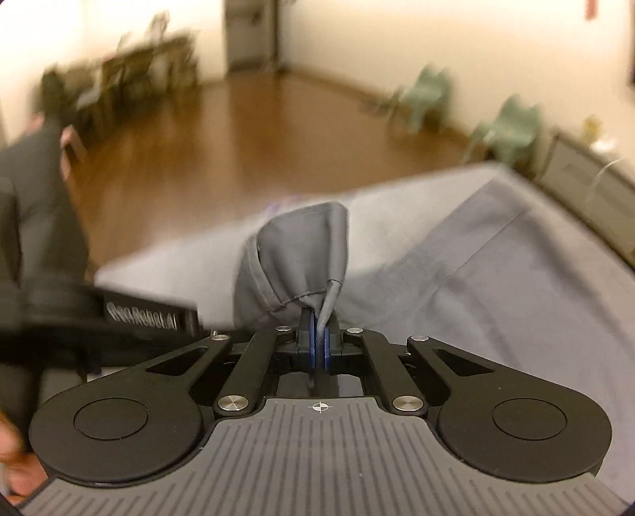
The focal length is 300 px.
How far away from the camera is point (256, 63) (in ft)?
12.804

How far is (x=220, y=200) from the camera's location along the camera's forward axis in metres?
1.349

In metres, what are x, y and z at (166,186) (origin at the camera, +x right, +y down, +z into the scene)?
(-0.894, -0.380, 1.467)

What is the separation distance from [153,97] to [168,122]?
114.3 centimetres

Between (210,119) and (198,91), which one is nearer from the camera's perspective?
(210,119)

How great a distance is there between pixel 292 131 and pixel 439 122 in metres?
1.115

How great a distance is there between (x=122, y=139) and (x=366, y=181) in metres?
2.379

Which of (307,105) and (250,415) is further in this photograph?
(307,105)

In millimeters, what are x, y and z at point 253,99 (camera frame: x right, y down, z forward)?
(-743, -1615, 2718)

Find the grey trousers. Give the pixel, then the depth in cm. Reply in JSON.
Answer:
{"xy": [456, 286], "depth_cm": 28.9}

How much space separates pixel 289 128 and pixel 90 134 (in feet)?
7.782

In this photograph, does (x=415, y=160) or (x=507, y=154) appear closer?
(x=507, y=154)

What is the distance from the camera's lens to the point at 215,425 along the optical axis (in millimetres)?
51

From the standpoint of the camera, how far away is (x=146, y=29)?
2.352m

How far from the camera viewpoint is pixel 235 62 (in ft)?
12.144

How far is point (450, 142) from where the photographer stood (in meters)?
1.890

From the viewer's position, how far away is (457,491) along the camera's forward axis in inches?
1.40

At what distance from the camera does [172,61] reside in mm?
2732
